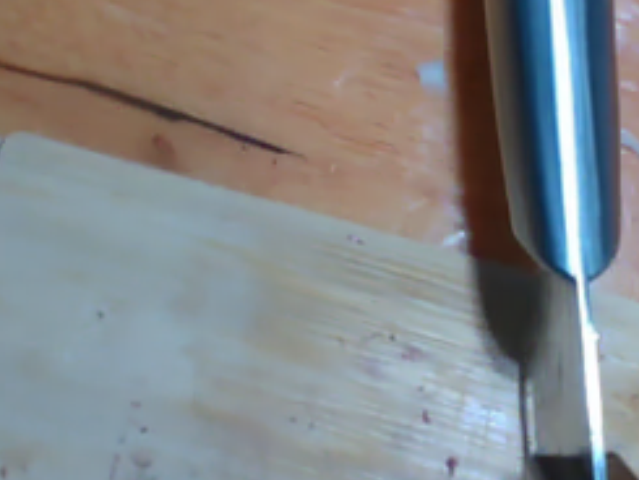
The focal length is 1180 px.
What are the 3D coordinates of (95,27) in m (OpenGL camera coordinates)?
(-0.064, 0.061, -0.341)

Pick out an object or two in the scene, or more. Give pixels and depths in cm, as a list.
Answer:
- board [178,418]: 30.3 cm

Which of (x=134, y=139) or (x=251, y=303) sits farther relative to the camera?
(x=134, y=139)

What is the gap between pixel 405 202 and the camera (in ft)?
1.054

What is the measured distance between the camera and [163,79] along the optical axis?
0.336m

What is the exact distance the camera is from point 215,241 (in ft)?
1.011

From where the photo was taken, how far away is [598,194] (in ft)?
0.621

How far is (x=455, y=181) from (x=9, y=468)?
0.138 m

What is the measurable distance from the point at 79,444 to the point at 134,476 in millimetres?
16

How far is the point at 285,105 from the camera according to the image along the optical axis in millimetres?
330

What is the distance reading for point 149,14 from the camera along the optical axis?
1.113 feet

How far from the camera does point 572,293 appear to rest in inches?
7.38

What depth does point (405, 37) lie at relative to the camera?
0.328m

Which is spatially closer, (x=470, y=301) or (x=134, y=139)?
(x=470, y=301)

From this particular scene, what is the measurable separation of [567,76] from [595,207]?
0.022m

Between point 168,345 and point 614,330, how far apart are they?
11.4 cm

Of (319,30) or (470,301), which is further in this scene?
(319,30)

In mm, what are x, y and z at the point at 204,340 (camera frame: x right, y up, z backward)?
(-29, -26, -305)
